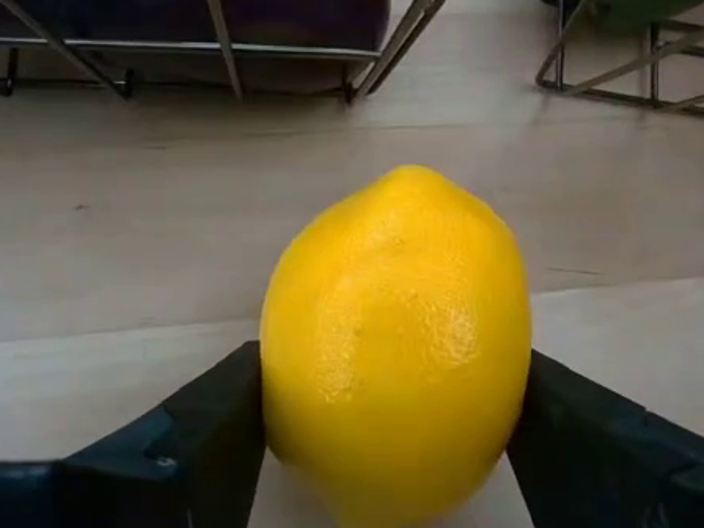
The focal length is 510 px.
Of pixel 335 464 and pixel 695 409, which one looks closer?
pixel 335 464

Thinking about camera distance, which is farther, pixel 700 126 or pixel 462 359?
pixel 700 126

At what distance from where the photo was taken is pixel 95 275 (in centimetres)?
12.3

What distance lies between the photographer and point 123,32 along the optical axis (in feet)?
0.329

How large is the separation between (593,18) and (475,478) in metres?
0.126

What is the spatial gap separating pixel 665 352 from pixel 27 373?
0.167 meters

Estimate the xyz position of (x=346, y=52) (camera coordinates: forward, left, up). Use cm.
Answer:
(11.0, 0.1, 4.5)

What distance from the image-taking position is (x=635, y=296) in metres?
0.145

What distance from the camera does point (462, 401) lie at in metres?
0.078

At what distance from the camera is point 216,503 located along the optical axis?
0.234ft

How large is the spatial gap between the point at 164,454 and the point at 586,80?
0.482ft

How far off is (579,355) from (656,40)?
9.5 cm

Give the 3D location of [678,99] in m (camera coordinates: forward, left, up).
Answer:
(0.156, -0.096, 0.048)

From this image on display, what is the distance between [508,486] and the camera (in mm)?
85

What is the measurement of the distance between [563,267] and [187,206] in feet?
0.335

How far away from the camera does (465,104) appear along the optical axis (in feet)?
0.474

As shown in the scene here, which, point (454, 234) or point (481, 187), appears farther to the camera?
point (481, 187)

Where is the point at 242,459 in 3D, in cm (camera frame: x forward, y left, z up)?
(8.4, 1.9, -3.3)

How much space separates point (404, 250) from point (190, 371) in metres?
0.069

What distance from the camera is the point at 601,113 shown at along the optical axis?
0.496ft

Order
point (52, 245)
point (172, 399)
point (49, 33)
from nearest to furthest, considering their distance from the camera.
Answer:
point (172, 399), point (49, 33), point (52, 245)

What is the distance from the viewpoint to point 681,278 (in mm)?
148

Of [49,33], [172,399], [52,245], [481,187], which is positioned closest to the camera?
[172,399]
